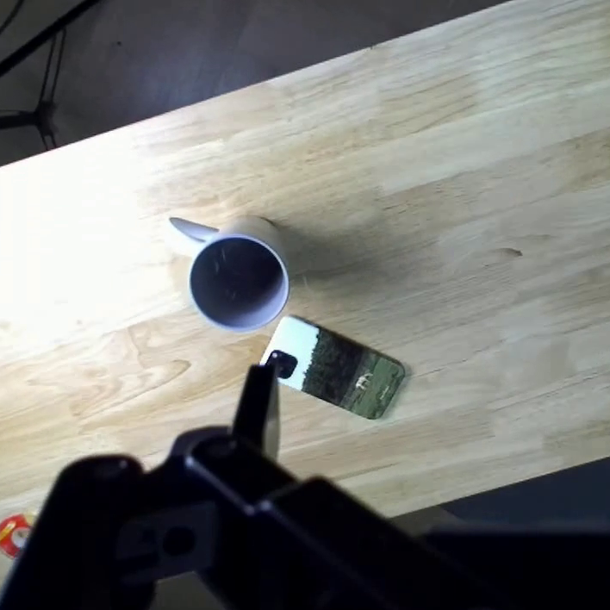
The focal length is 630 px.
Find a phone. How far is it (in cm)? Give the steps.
Pixel: (337, 369)
Endpoints: (269, 341), (394, 395)
Size in the image = √((394 - 269)² + (395 - 341)²) = 136 px
Real size ≈ 15.0 cm
Depth = focal length · real size / size in the image = 630 · 15.0 / 136 = 69.5 cm
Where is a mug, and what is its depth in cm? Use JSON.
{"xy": [239, 283], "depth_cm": 64.0}
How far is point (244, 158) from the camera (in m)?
0.616
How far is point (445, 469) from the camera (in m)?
0.747
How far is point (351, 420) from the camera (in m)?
0.719
